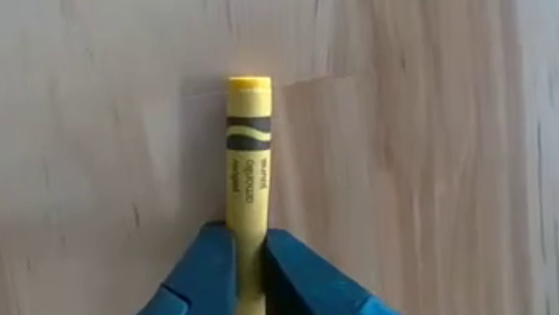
Please give distance of the yellow crayon at (x=248, y=192) from the point at (x=116, y=221).
1) 28 mm
2) 16 mm
1
Please give distance of the point at (x=488, y=220) from the point at (x=103, y=132).
1) 43 mm
2) 82 mm
2
Please give distance of the point at (x=475, y=83) from the point at (x=350, y=145).
1) 28 mm
2) 58 mm
3) 6 mm
4) 13 mm
1
Please give distance of the point at (x=477, y=142) from the point at (x=167, y=244).
1) 45 mm
2) 99 mm
3) 67 mm
3
What's the camera depth reading for the point at (x=167, y=244)?
1) 108 mm
2) 188 mm
3) 326 mm
1
What distance separates the yellow crayon at (x=248, y=192) from the camera?
1) 102 mm
2) 189 mm
1
Range to the point at (x=475, y=83)?
1) 113 mm
2) 218 mm
1
Find the distance between the point at (x=350, y=145) and the camera.
1) 111 mm
2) 71 mm
1
